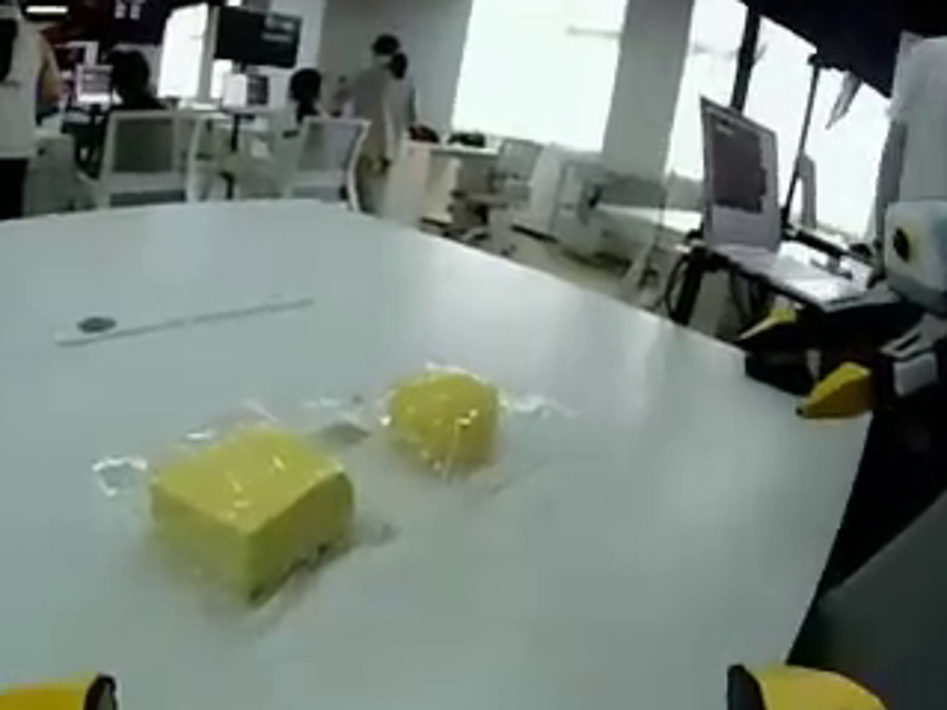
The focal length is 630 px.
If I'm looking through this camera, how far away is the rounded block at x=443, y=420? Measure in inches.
16
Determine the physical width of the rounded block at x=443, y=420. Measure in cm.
8
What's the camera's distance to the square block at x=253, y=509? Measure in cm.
28
